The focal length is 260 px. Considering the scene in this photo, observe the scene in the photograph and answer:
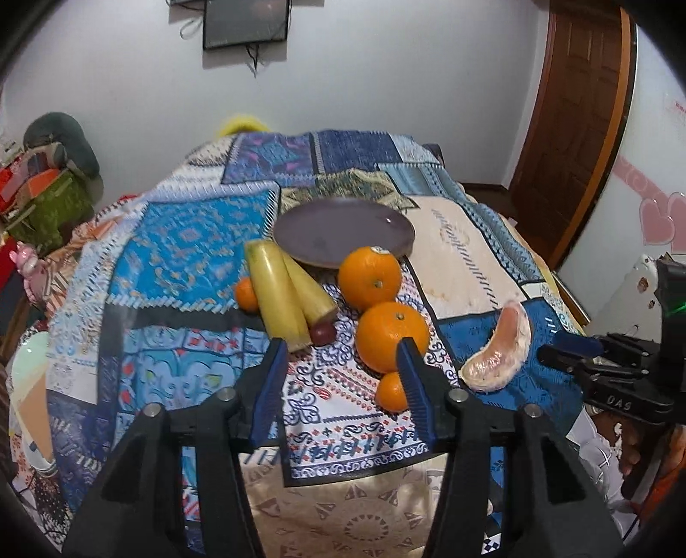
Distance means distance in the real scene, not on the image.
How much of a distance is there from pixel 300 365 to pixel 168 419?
17.0 cm

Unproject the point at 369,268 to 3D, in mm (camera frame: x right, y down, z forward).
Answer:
(23, -7, 241)

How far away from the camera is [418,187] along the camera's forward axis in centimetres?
53.9

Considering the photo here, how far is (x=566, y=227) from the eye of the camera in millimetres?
1373

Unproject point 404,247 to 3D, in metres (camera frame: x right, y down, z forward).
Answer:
(0.075, -0.037, 0.320)

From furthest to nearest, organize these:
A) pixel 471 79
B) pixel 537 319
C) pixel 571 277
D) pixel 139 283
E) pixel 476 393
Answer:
pixel 471 79
pixel 571 277
pixel 537 319
pixel 139 283
pixel 476 393

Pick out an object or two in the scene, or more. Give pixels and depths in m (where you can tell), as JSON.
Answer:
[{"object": "cloth-covered table", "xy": [193, 241], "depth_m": 0.320}, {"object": "wooden door", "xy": [575, 107]}, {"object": "red grape", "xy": [323, 333], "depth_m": 0.245}, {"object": "dark purple plate", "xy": [343, 234], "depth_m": 0.366}]

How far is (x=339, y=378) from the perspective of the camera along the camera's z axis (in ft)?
0.720

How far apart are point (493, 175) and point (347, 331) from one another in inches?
88.61

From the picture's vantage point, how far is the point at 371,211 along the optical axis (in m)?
0.410

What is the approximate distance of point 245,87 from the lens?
97.8cm

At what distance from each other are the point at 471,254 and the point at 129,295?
46.9cm

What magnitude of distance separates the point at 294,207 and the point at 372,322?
10.00 inches

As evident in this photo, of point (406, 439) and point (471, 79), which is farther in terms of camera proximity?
point (471, 79)

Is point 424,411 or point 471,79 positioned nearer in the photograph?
point 424,411

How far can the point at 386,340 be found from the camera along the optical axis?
204 millimetres

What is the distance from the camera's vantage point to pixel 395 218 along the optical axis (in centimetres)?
38.7

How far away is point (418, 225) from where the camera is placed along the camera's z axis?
15.67 inches
